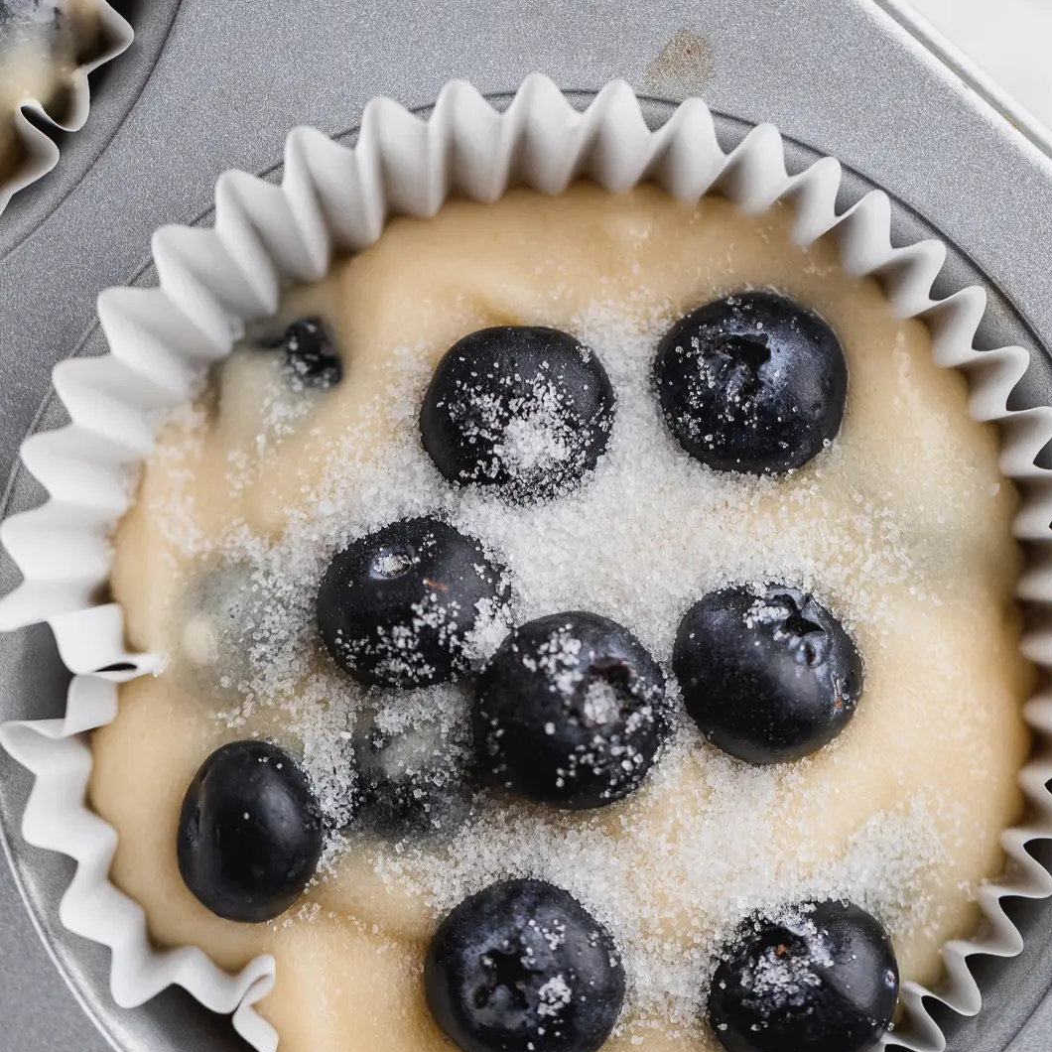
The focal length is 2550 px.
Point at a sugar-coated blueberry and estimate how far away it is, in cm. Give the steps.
Pixel: (524, 979)
Edges: (444, 921), (607, 1036)
Size in the image = √((607 − 444)² + (1036 − 921)²) = 199 px
Real size ≈ 1.3 cm
Distance = focal length × real size ÷ size in the image = 2550 × 1.3 ÷ 199 = 16.7 cm
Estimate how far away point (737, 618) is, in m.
0.17
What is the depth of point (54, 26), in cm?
17.7
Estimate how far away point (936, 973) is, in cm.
17.7
